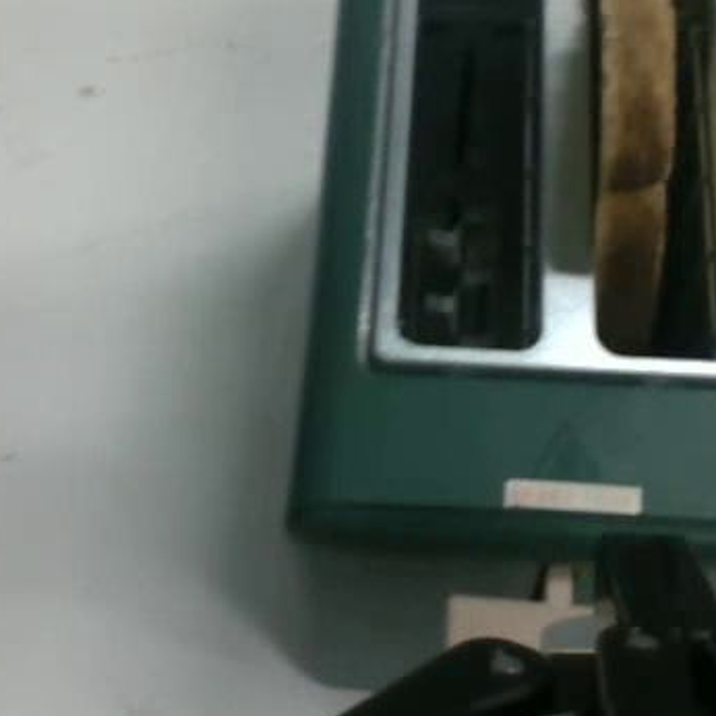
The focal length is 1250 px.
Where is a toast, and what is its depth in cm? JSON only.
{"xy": [634, 110], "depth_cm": 27.6}
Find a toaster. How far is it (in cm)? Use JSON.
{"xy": [572, 441], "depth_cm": 28.8}
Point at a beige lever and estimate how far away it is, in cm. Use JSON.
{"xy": [499, 617], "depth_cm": 28.3}
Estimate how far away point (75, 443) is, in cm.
45.9
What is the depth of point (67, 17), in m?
0.549
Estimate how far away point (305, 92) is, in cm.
53.6
